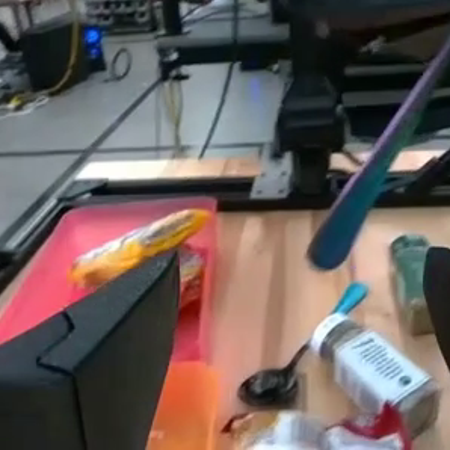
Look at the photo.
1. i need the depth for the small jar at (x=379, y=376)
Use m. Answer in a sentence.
Measured from the camera, the small jar at (x=379, y=376) is 0.373 meters away.
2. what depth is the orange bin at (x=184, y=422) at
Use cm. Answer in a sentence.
Looking through the camera, the orange bin at (x=184, y=422) is about 39.0 centimeters away.
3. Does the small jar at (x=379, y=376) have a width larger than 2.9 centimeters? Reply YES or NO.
YES
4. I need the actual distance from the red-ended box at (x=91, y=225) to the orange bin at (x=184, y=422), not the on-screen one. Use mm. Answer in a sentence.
A string stretched from the red-ended box at (x=91, y=225) to the orange bin at (x=184, y=422) would measure 302 millimeters.
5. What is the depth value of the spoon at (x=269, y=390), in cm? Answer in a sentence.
The spoon at (x=269, y=390) has a depth from the camera of 40.3 centimeters.
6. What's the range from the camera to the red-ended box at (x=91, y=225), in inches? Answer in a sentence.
Looking through the camera, the red-ended box at (x=91, y=225) is about 24.1 inches away.
